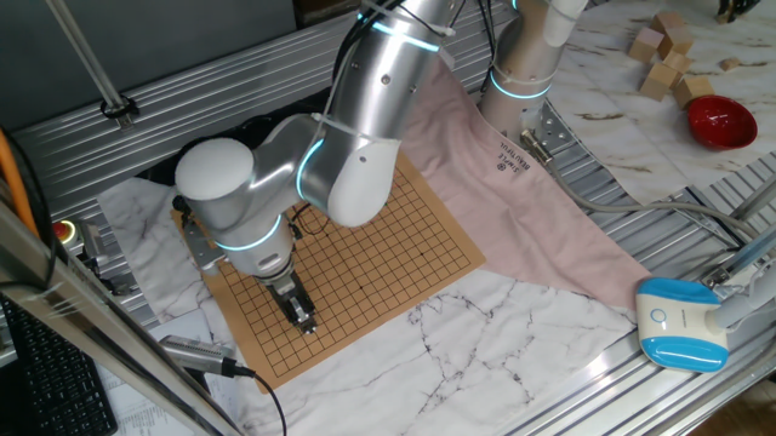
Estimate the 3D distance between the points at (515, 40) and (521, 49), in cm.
1.9
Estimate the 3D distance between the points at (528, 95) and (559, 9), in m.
0.22
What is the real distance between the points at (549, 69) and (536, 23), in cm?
12.7
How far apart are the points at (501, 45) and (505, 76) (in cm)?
6.1
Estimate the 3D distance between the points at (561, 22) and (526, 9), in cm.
6.3
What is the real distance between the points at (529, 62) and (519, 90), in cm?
7.3
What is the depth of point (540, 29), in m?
0.96
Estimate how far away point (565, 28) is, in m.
0.96
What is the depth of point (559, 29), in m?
0.95
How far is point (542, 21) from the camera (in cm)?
93.8
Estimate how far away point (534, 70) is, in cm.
104.4
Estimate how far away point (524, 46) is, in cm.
100.6
